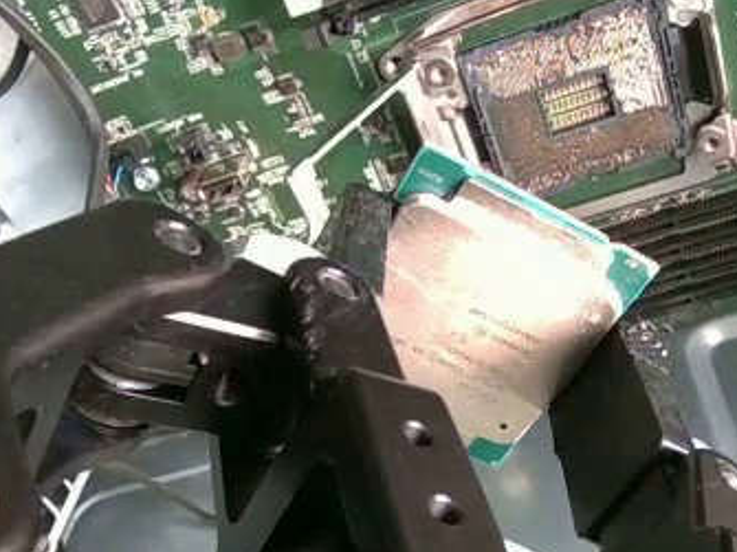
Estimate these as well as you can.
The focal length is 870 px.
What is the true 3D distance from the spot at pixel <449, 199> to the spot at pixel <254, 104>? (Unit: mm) The spot at pixel <449, 199> and the spot at pixel <254, 104> sit about 144 mm from each other.
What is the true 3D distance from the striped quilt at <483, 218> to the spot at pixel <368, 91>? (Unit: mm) The camera can't see the striped quilt from here.
